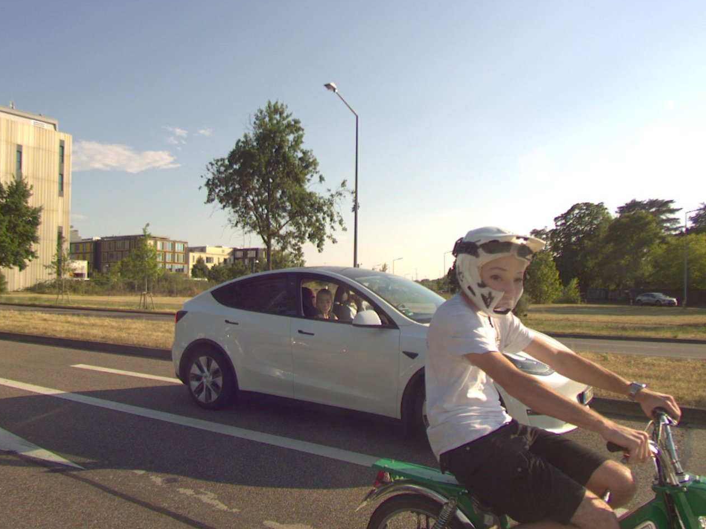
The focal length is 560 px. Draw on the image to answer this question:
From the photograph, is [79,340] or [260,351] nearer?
[260,351]

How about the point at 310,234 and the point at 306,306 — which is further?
the point at 310,234

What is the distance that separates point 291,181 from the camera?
28.3 metres

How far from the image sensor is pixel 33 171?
75157mm

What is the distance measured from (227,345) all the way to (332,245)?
23036 millimetres

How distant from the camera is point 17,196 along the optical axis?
143 feet

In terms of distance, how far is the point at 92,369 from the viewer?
29.3ft

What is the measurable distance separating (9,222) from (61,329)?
35806 millimetres

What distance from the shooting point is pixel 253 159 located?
27.0 m

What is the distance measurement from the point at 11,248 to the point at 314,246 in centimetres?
2909

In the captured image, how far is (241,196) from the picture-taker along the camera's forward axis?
29.1m

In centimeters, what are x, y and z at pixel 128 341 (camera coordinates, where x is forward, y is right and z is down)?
(1161, -487, 162)

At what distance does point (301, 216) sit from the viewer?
2818 centimetres

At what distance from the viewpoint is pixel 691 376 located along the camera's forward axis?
8601 mm

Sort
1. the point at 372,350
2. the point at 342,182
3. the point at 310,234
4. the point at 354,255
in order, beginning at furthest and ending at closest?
1. the point at 310,234
2. the point at 342,182
3. the point at 354,255
4. the point at 372,350

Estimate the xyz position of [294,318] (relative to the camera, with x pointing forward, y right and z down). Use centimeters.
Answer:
(565, -60, 53)

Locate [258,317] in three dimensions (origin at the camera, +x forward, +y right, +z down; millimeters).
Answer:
(5893, -1019, 557)

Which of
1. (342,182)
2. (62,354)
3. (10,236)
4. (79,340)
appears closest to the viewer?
(62,354)

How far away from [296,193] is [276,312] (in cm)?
2131

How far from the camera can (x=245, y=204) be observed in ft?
100

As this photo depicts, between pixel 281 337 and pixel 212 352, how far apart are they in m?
0.98

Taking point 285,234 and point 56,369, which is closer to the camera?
point 56,369

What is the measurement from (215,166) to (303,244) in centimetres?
684
